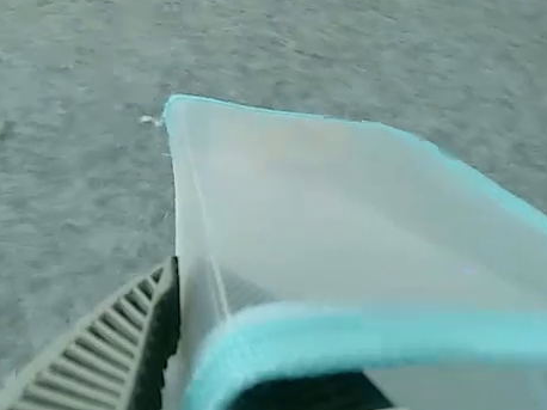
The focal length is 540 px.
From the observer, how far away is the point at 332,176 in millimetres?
226

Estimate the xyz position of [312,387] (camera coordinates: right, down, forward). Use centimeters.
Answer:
(0.6, 3.0, 9.0)

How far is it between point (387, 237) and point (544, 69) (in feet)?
0.601

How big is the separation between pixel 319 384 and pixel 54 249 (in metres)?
0.154

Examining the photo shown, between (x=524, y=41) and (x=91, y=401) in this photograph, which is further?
(x=524, y=41)

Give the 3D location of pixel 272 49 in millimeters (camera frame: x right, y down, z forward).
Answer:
(0, -87, 301)

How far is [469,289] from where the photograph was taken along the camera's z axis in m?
0.200

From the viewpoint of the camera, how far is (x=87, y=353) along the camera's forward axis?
9.6 cm

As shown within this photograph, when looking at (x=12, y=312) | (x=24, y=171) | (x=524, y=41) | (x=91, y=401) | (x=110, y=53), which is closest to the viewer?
(x=91, y=401)

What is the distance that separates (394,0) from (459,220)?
17.8cm

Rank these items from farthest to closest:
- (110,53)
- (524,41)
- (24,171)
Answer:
(524,41)
(110,53)
(24,171)

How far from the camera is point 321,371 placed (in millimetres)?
94

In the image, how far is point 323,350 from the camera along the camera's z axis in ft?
0.320

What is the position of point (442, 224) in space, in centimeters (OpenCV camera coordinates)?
(6.8, 0.8, 22.3)

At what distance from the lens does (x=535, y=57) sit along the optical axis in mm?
326

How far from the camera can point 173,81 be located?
0.276 meters

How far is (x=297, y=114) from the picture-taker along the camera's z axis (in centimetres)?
27.2

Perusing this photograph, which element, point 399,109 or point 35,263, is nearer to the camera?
point 35,263

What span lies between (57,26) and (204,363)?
0.823 ft

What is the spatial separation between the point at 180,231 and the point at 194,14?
0.517ft

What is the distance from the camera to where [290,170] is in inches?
8.73

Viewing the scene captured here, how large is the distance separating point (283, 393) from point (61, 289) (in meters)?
0.140
